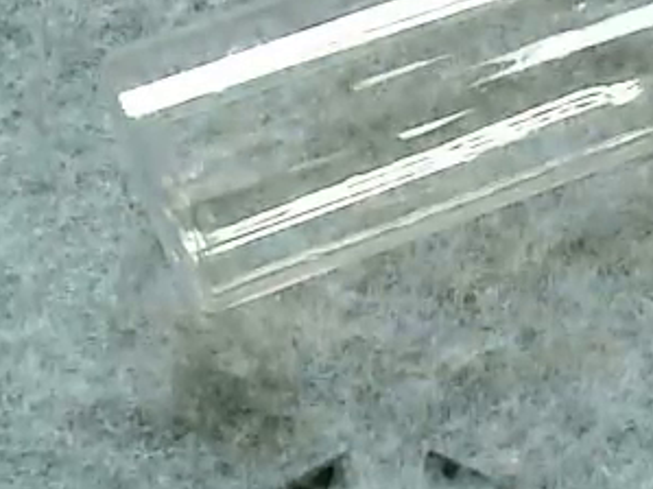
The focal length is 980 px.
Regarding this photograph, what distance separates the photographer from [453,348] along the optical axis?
0.162m

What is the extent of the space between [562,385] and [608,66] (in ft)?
0.198

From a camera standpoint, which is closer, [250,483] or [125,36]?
[250,483]

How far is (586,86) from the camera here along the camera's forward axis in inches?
6.98

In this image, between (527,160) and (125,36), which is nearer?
(527,160)

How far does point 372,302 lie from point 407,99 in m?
0.039

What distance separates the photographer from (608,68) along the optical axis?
0.584 ft

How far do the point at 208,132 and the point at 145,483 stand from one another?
0.064 m

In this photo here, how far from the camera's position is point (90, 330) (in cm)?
17.1

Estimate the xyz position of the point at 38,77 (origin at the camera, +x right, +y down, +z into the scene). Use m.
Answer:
(-0.053, -0.030, 0.192)

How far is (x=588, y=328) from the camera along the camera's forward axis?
6.29 inches

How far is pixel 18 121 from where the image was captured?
0.619 feet

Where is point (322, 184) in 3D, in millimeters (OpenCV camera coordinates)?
(-1, -11, 176)

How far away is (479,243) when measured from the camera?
0.168 metres

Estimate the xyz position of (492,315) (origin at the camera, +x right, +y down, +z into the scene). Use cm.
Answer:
(2.8, 1.2, 16.3)

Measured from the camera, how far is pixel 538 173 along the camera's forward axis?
172 mm

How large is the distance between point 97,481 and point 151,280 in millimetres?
35

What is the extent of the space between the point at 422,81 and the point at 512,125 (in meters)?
0.019

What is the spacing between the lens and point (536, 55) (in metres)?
0.181
